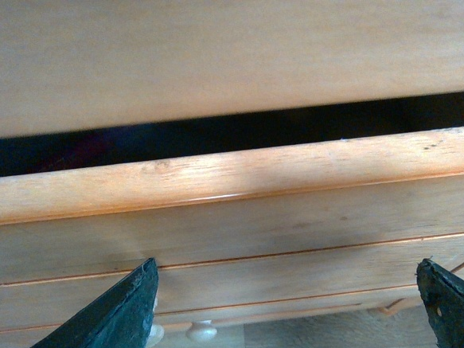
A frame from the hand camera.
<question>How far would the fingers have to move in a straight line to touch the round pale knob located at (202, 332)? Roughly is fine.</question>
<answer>~0.19 metres</answer>
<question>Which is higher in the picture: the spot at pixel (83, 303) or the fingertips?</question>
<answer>the fingertips</answer>
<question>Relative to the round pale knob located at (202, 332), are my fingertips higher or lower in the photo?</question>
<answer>higher</answer>
